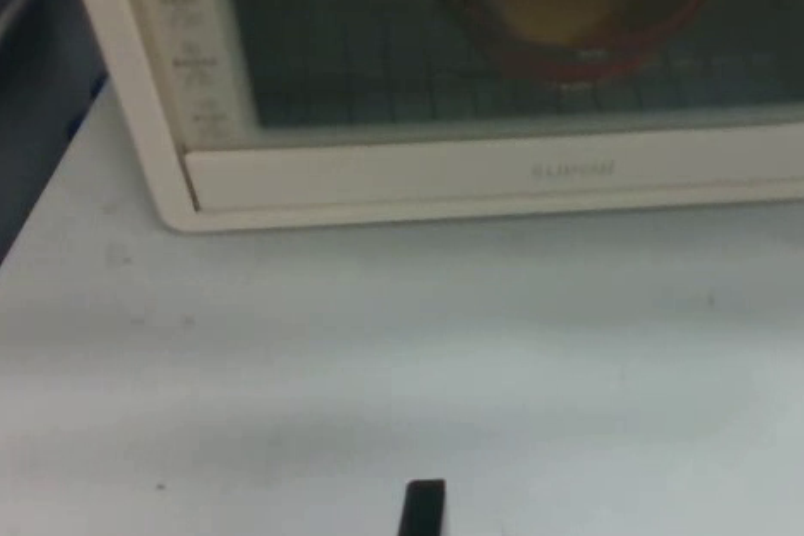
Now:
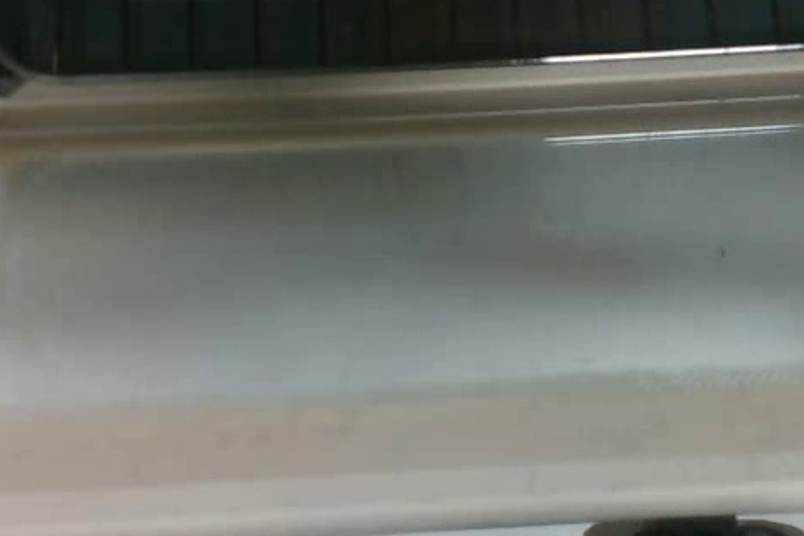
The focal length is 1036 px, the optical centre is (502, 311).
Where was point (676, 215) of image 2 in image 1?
[678, 268]
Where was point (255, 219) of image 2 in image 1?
[381, 273]
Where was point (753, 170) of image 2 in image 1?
[728, 241]
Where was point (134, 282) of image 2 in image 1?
[296, 314]
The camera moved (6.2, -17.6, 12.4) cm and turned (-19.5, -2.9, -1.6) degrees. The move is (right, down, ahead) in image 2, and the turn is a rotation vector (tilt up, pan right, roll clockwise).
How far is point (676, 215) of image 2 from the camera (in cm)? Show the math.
In image 1: (678, 268)
Lens distortion: small
Without the rotation = (678, 268) rotated by (19.5, 2.9, 1.6) degrees = (755, -101)
Shift in y = -101 - 215 = -316 px
Pixels from centre = -101 - 311 = -412 px
Depth = (focal length * move down - pixels from centre * move ahead) / shift = (1036 * (-17.6) - (-412) * 12.4) / (-316) = (-18233.6 - (-5108.8)) / (-316) = -13124.8 / (-316) = 41.5 cm
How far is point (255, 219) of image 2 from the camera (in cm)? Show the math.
In image 1: (381, 273)
Lens distortion: small
Without the rotation = (381, 273) rotated by (19.5, 2.9, 1.6) degrees = (434, -101)
Shift in y = -101 - 219 = -320 px
Pixels from centre = -101 - 311 = -412 px
Depth = (focal length * move down - pixels from centre * move ahead) / shift = (1036 * (-17.6) - (-412) * 12.4) / (-320) = (-18233.6 - (-5108.8)) / (-320) = -13124.8 / (-320) = 41.0 cm
